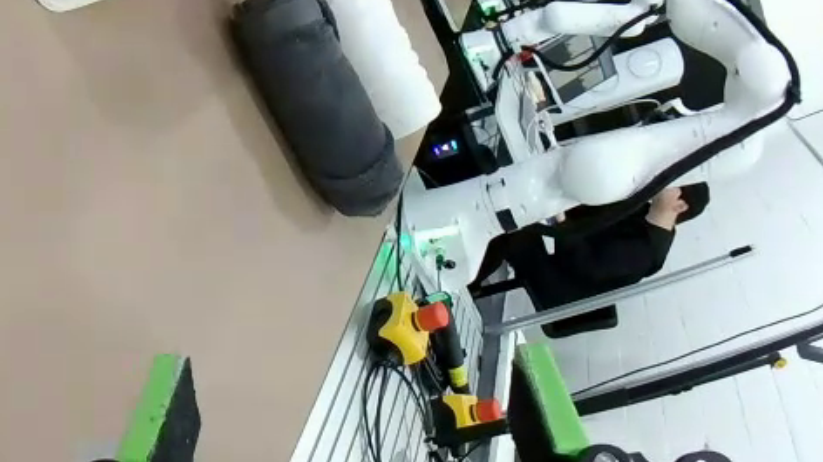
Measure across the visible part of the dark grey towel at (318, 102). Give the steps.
Physical span ≈ 7.5 cm
Opposite edges: (278, 122), (359, 83)
Span in pixels = √((359 - 278)² + (122 - 83)²) = 90 px
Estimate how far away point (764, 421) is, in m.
2.166
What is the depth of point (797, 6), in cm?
352.3
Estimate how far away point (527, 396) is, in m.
0.130
